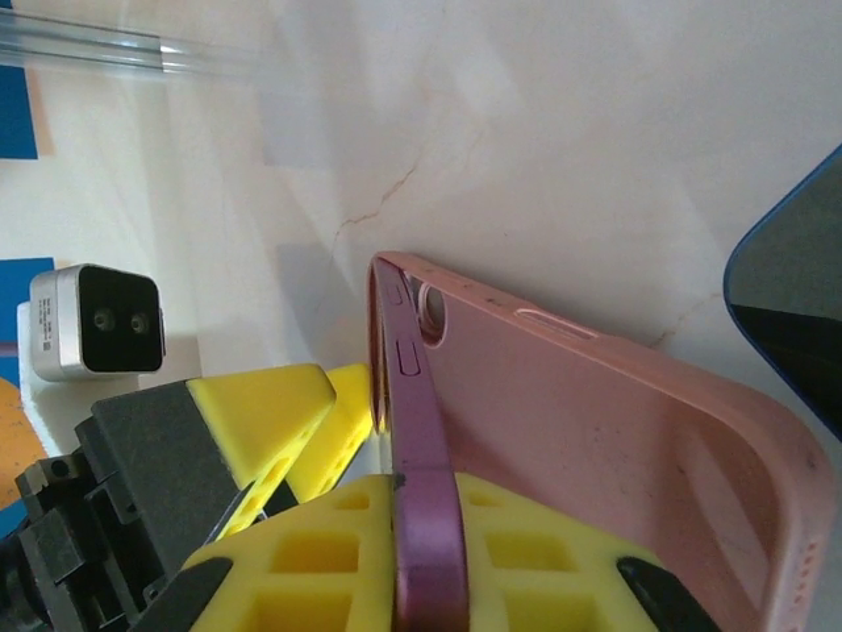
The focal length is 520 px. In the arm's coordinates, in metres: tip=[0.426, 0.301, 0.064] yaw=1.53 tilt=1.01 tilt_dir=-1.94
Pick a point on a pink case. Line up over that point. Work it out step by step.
Pink case: pixel (592, 433)
Spot straight below the gripper: (556, 454)
Error right in the image ≈ 0.010 m
Error up in the image ≈ 0.009 m
Image right, in the arm's axes = (cos(yaw), sin(yaw)) = (cos(1.53), sin(1.53)) = (0.041, 0.999)
Image up, in the arm's axes = (-sin(yaw), cos(yaw)) = (-0.999, 0.041)
Move = error right × image right + error up × image up = 0.010 × (0.041, 0.999) + 0.009 × (-0.999, 0.041) = (-0.009, 0.010) m
Target = tip + move = (0.426, 0.301) + (-0.009, 0.010) = (0.417, 0.311) m
Distance to move = √((-0.009)² + 0.010²) = 0.013 m
Lined up to begin with (within 0.02 m)? 0.013 < 0.02, so yes
